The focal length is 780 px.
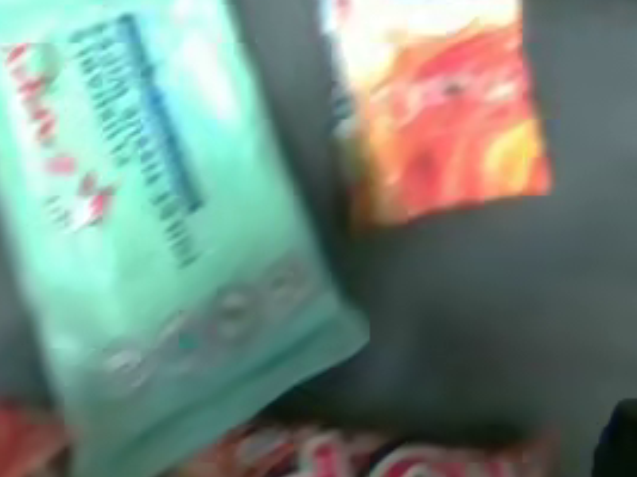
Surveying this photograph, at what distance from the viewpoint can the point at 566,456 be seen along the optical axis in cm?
26.6

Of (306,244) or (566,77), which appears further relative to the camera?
(566,77)

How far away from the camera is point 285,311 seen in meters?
0.219

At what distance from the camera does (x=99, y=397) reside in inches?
7.60

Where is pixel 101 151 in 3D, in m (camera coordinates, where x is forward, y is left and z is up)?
(0.188, 0.054, 0.022)

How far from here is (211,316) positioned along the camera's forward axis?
0.208 metres

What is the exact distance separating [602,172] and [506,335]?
0.230 feet

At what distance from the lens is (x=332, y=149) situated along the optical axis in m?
0.228

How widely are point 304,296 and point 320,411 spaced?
3.2 cm

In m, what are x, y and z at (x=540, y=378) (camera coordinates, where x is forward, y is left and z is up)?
(0.262, -0.069, -0.044)

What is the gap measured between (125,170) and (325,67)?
7.1 centimetres

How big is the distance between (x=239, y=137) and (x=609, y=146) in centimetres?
14.4

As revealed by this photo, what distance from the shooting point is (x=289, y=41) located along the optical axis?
0.730 ft

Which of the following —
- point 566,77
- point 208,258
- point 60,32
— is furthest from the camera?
point 566,77

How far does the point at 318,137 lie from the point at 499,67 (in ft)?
0.176

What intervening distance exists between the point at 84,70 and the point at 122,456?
95mm

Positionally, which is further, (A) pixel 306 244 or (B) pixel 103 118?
(A) pixel 306 244

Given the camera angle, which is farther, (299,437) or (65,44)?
(299,437)

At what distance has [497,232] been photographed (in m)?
0.257

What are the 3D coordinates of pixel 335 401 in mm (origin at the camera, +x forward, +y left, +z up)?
(228, -4, -46)

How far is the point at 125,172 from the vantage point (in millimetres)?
191

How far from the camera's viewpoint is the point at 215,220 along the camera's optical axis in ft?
0.677

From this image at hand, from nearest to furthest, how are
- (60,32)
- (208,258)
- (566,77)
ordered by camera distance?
(60,32)
(208,258)
(566,77)
